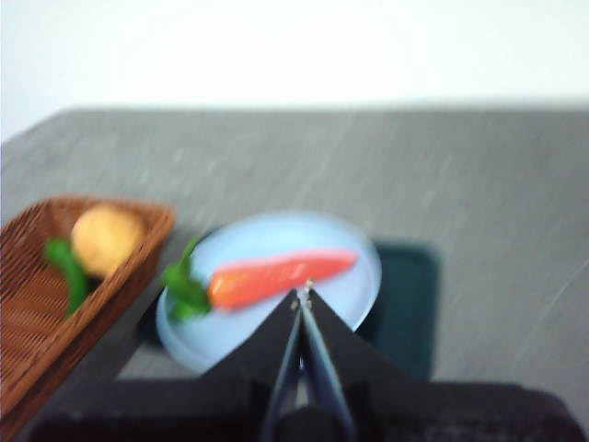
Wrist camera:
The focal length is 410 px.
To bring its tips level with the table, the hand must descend 204mm.
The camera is 301mm above the table.
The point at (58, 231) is 34mm above the table.
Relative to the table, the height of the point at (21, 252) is 37mm.
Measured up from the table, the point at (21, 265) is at 26mm.
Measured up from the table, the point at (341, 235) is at 31mm.
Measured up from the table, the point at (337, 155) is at 0mm.
